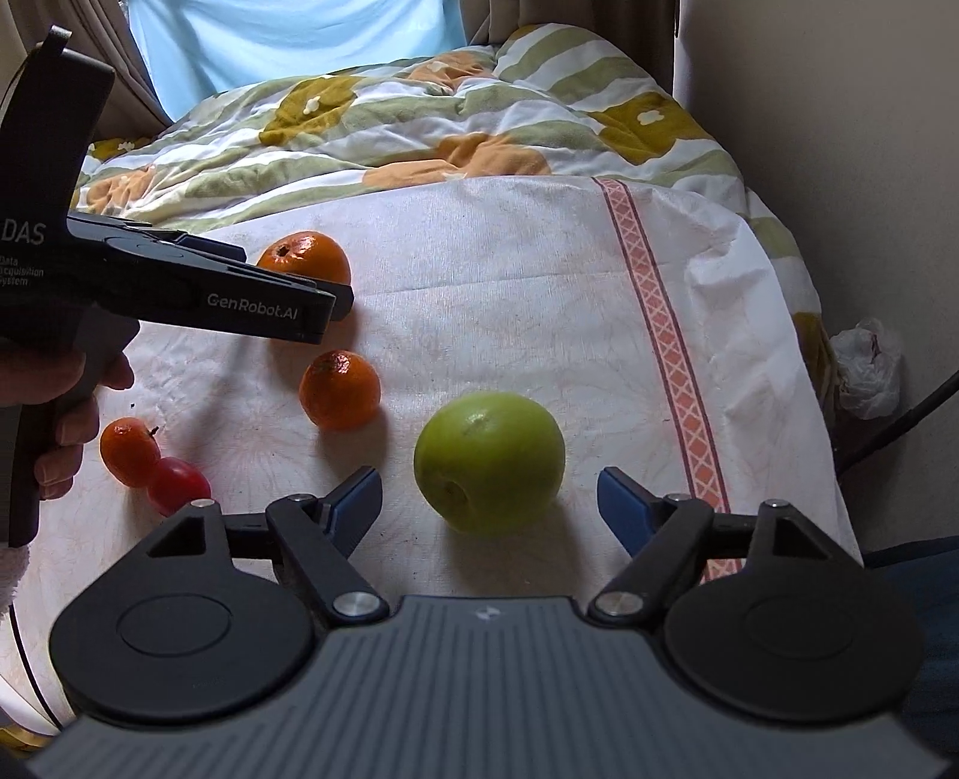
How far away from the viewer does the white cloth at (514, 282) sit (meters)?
I'd say 0.247 meters.
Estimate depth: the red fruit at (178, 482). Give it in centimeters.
About 16.9 centimeters from the camera.
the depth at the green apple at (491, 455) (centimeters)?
Looks like 13.6 centimeters.
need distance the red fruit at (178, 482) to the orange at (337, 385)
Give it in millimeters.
About 94 millimeters, straight-line.
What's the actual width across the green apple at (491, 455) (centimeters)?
5.1 centimeters
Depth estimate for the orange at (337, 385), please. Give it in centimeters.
I'd say 18.6 centimeters.
